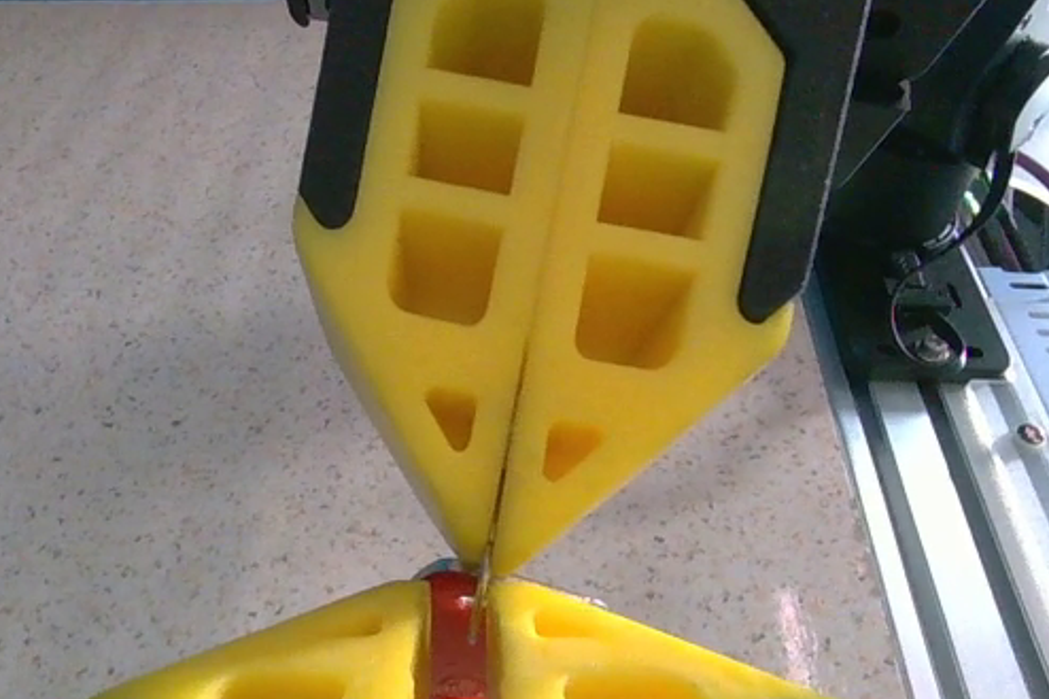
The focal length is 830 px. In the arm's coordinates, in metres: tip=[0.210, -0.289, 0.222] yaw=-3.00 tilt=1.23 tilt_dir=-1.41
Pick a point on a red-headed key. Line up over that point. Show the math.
Red-headed key: pixel (451, 653)
Spot straight below the gripper: (456, 625)
Error right in the image: about -0.001 m
Error up in the image: about -0.001 m
Image right, in the arm's axes = (cos(yaw), sin(yaw)) = (cos(-3.00), sin(-3.00)) = (-0.990, -0.141)
Image up, in the arm's axes = (-sin(yaw), cos(yaw)) = (0.141, -0.990)
Move = error right * image right + error up * image up = -0.001 * (-0.990, -0.141) + (-0.001) * (0.141, -0.990) = (0.001, 0.001) m
Goal = tip + move = (0.210, -0.289) + (0.001, 0.001) = (0.211, -0.288) m
Length of the move = sqrt(0.001^2 + 0.001^2) = 0.001 m
Lined up before the move (within 0.02 m)? 0.001 < 0.02, so yes
